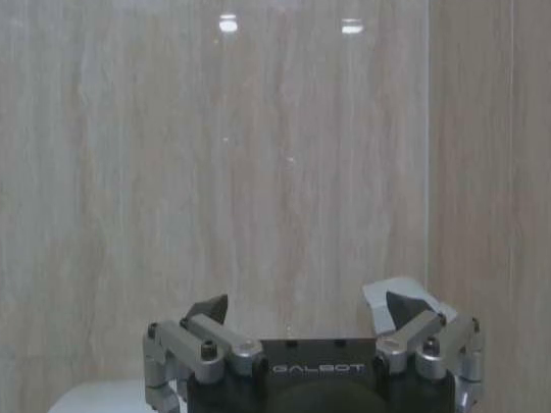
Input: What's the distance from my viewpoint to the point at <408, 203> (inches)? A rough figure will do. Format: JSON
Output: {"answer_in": 25}
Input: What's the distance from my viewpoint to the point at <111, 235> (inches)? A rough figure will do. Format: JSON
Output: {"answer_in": 26}
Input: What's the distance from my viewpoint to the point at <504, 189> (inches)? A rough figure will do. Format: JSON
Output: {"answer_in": 17}
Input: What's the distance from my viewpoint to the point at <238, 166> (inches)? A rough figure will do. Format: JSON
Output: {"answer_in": 26}
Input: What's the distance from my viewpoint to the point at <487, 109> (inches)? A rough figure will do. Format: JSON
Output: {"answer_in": 18}
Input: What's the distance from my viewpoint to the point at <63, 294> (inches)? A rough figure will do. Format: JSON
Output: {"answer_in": 26}
